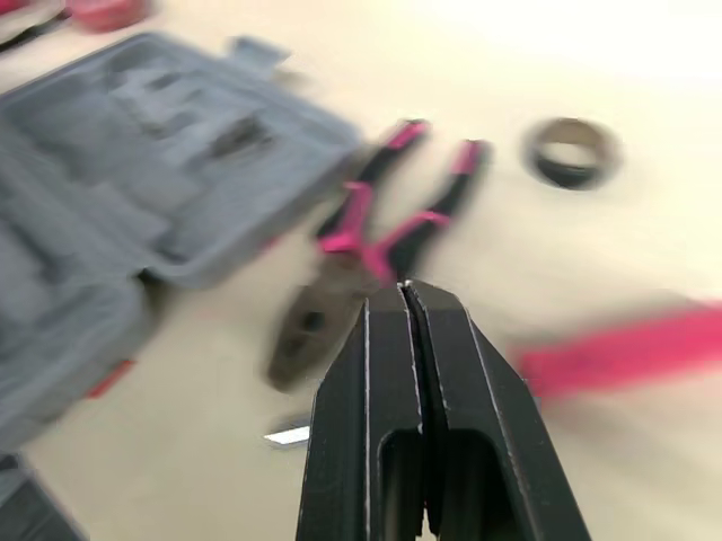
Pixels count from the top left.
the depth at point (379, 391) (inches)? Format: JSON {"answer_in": 2.4}
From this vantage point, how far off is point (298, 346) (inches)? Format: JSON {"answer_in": 6.6}
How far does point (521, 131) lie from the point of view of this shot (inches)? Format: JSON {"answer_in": 9.9}
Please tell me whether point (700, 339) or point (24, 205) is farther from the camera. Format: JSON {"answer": "point (24, 205)"}
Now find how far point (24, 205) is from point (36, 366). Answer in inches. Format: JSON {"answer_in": 3.8}
